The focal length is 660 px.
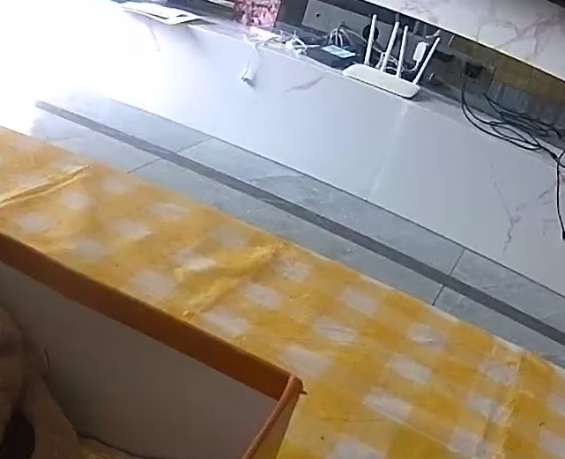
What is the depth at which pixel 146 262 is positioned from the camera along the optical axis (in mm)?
494

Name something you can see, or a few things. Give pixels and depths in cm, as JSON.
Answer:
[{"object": "yellow checked tablecloth", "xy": [421, 397], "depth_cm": 42.9}]

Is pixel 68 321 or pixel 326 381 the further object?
pixel 326 381

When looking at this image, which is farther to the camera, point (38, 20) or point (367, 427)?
point (38, 20)

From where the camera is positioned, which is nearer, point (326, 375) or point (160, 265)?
point (326, 375)

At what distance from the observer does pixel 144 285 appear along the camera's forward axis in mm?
464

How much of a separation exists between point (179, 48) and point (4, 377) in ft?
5.482

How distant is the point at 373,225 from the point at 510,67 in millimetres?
611

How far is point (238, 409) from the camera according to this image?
0.261 m

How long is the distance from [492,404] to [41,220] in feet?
1.241

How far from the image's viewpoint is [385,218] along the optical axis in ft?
5.486

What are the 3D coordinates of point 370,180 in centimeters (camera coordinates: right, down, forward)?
(22.6, -13.1, 170.5)

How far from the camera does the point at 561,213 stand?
4.978 feet

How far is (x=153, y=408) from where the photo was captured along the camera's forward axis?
27.9 cm

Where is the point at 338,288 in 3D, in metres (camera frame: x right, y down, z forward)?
(0.045, 0.047, 0.531)

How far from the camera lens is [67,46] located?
1.976 metres

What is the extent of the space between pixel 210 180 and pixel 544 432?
1.263 metres

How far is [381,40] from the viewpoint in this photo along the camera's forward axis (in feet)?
5.862
